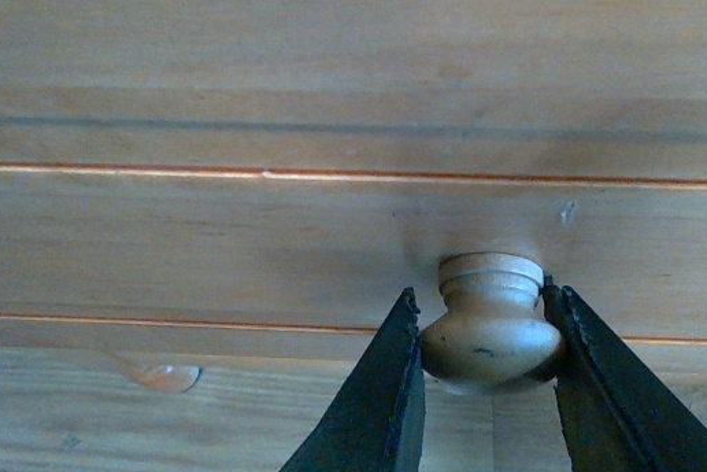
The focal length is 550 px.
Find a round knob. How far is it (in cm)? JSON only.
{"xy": [488, 346], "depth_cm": 8.2}
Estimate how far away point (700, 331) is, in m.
0.116
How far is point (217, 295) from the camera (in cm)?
10.9
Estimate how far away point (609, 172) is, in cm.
6.6
